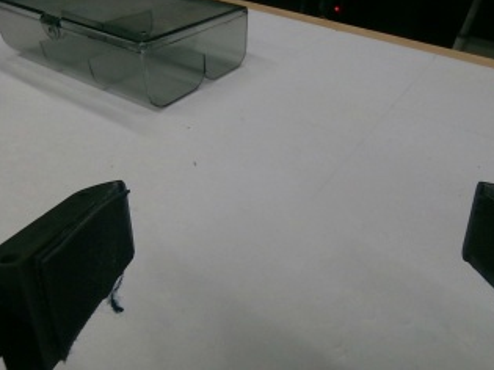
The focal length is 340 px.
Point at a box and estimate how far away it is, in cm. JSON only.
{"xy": [126, 41], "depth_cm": 21.7}
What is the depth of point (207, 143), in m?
0.219
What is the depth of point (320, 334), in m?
0.129
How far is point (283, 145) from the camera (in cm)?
22.3
